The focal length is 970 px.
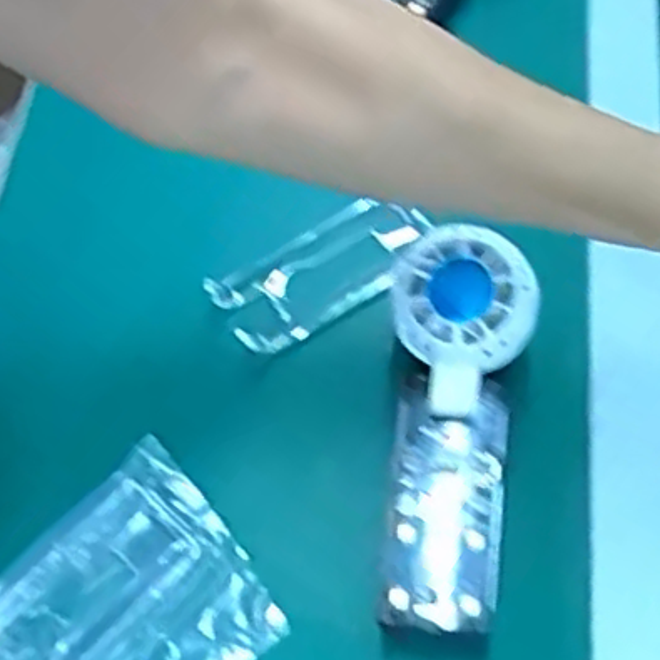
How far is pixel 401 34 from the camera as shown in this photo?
0.32 metres

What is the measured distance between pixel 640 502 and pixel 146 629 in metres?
0.22

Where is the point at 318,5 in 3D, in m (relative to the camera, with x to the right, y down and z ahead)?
(-0.004, -0.105, 0.313)

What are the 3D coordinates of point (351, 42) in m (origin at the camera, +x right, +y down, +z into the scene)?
(0.007, -0.093, 0.312)

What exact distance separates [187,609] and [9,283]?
0.26 metres

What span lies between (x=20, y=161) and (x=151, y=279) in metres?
0.10

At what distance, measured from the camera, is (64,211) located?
0.57 metres

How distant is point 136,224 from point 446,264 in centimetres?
22.1

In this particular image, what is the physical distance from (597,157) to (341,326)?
0.637 feet

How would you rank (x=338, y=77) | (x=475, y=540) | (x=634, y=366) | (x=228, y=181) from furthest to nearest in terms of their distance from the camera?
(x=228, y=181) > (x=634, y=366) > (x=475, y=540) > (x=338, y=77)

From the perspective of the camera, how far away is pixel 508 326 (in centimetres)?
40.5

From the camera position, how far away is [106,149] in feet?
1.78

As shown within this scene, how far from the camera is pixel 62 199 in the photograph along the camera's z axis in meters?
0.56

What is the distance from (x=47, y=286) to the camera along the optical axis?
584mm

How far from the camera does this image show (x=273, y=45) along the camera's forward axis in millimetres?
304

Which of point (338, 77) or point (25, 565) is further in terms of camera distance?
point (25, 565)

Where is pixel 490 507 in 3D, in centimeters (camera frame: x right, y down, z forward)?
(6.5, 7.1, 38.8)

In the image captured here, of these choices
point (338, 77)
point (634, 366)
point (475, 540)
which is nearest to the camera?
point (338, 77)

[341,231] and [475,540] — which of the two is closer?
[475,540]

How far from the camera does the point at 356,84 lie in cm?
31.4

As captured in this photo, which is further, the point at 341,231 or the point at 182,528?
the point at 341,231

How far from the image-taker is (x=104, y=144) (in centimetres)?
54.2

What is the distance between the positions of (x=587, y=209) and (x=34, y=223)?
351 mm
